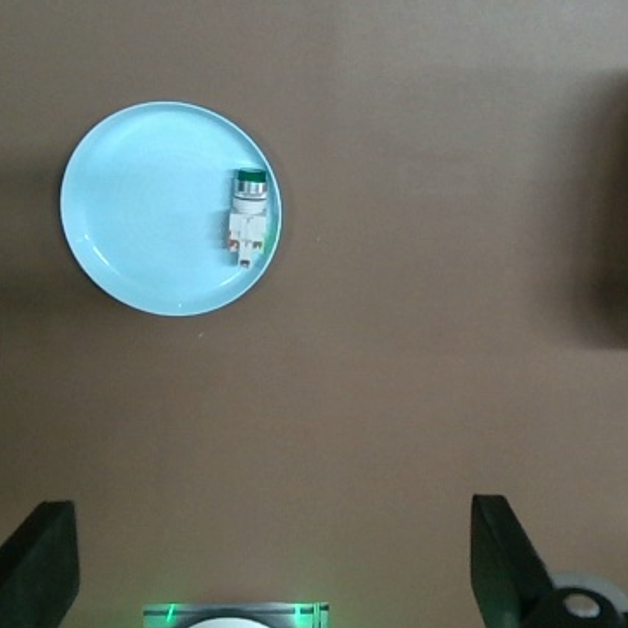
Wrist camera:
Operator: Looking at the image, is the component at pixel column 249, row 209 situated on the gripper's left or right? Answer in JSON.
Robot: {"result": "left"}
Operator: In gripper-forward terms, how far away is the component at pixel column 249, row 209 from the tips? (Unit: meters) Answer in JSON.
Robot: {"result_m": 0.393}
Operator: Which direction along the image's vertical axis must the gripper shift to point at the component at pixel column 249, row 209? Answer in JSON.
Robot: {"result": "up"}
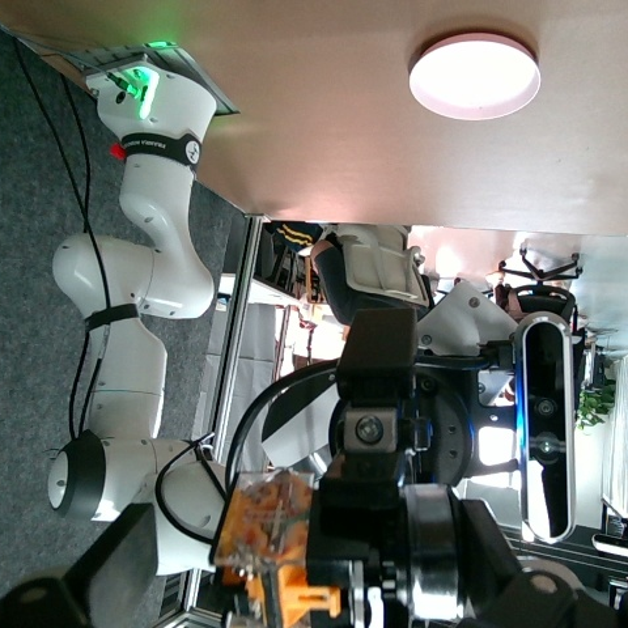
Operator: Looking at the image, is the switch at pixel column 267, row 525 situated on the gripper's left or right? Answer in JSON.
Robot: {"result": "left"}
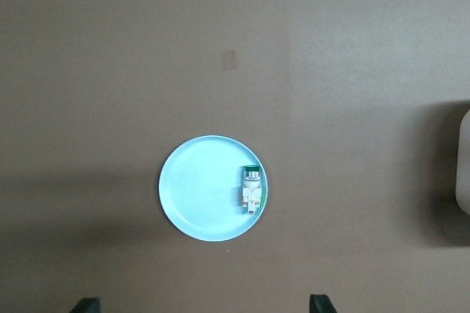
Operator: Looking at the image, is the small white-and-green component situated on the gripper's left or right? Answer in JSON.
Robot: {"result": "right"}
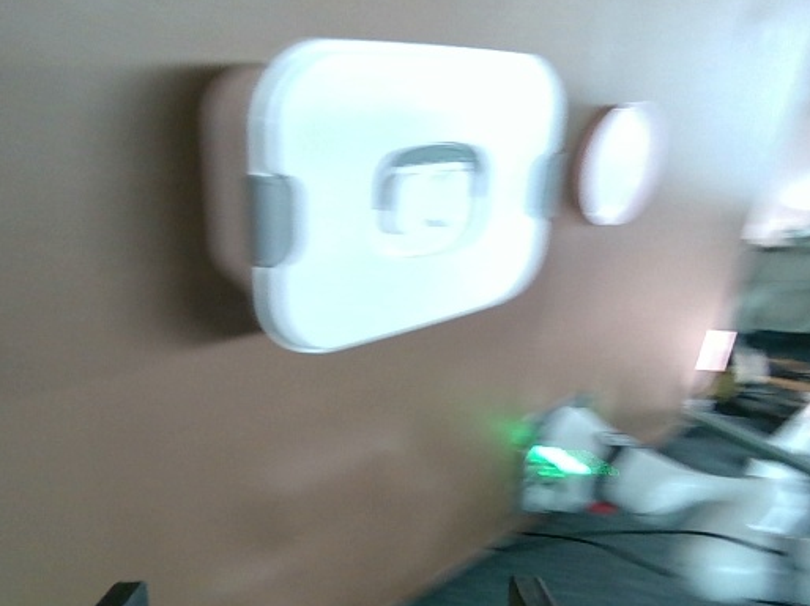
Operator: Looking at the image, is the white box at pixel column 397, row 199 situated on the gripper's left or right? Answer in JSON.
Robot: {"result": "right"}
